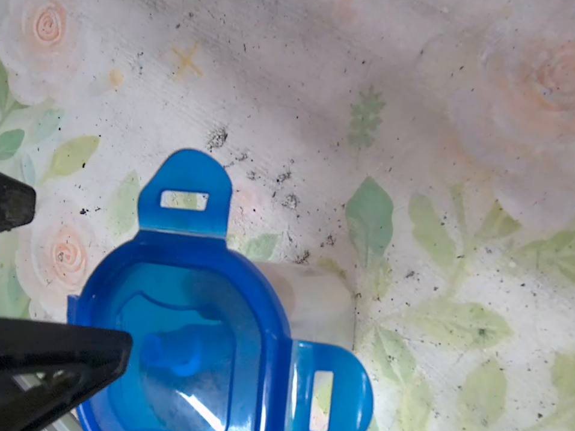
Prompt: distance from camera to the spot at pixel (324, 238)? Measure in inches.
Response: 10.6 in.

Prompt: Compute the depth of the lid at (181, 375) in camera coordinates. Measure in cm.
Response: 13.9 cm.

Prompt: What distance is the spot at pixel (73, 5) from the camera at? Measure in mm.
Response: 363 mm.

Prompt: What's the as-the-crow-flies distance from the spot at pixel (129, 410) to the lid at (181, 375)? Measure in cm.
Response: 2.7 cm.

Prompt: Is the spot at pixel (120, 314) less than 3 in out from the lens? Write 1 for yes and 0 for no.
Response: 0

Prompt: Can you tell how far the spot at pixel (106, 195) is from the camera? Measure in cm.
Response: 33.7 cm.

